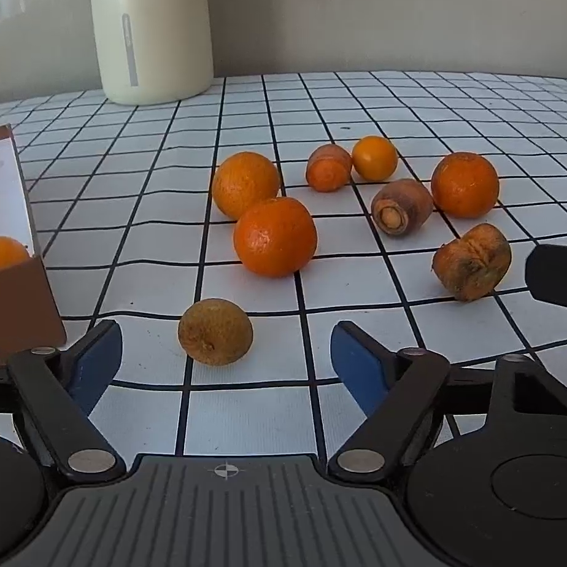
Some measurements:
### Rejecting the object shown lower in the frame, which of the jug or the small orange near (276, 235) would be chosen?
the jug

### Is pulling the jug to the right in the photo a way to move it away from the small orange near (276, 235)?
no

### Along the camera's left-right direction, which way would the small orange near (276, 235) have to move to get farther from the jug: left or right?
right

### If depth keying removed only the more distant of the jug and the small orange near (276, 235), would the small orange near (276, 235) disappear from the picture?
no

